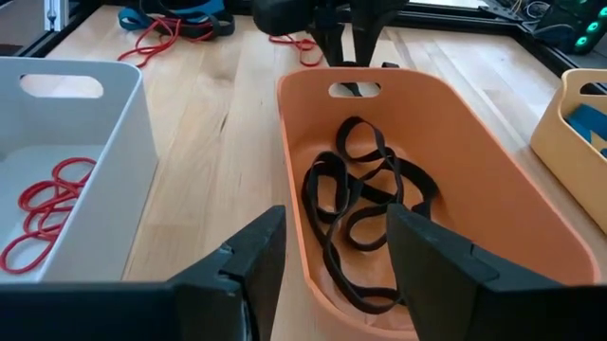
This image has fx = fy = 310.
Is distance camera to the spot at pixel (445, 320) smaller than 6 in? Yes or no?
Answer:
Yes.
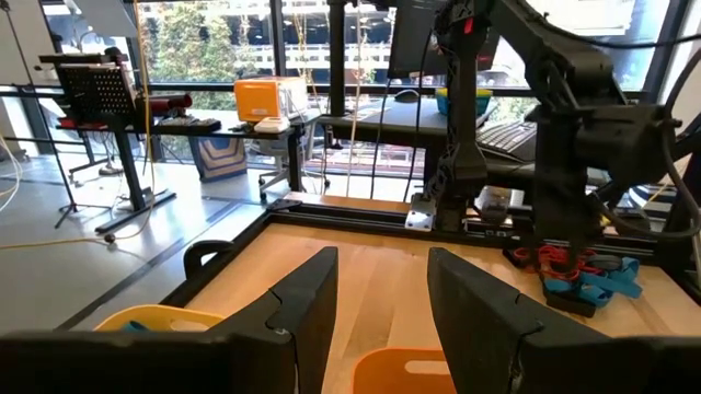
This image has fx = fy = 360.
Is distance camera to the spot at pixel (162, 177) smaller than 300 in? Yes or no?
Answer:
Yes.
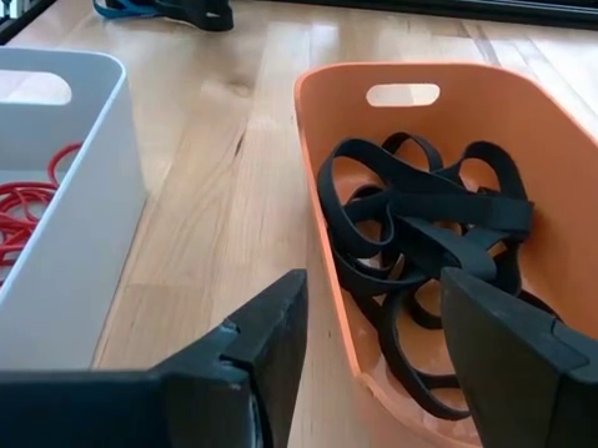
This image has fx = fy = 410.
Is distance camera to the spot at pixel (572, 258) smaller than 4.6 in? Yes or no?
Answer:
No.
